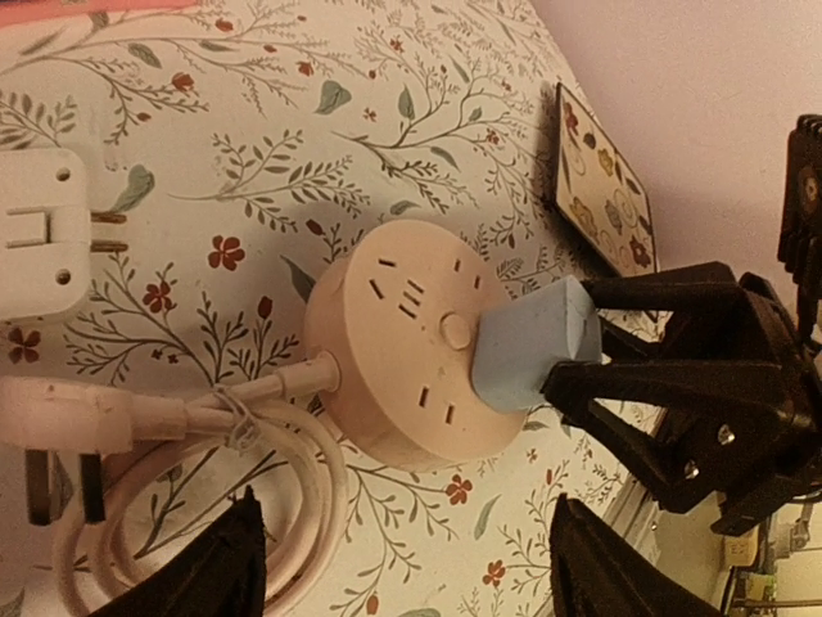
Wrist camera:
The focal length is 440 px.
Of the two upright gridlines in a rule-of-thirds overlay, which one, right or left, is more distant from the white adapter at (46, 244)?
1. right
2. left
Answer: 1
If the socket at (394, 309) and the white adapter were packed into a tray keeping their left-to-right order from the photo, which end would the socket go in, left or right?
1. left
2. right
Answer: 2
